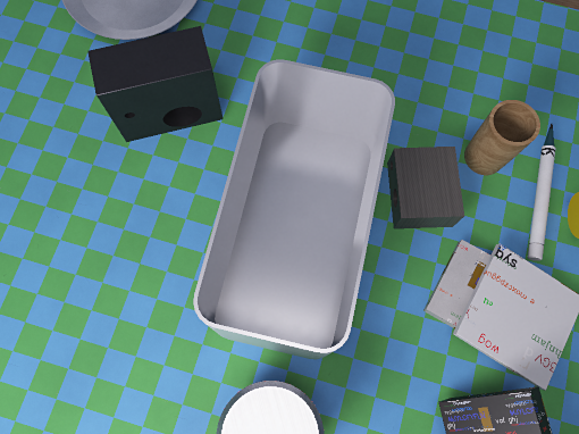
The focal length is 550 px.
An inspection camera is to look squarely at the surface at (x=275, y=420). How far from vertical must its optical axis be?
0°
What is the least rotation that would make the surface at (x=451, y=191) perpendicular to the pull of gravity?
0°
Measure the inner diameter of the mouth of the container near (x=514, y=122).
0.04 meters
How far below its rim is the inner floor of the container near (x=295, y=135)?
0.11 meters
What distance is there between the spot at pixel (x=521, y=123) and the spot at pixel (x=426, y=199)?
0.11 meters
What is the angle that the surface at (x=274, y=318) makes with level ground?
0°
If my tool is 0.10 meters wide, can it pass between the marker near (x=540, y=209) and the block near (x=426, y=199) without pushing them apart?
no
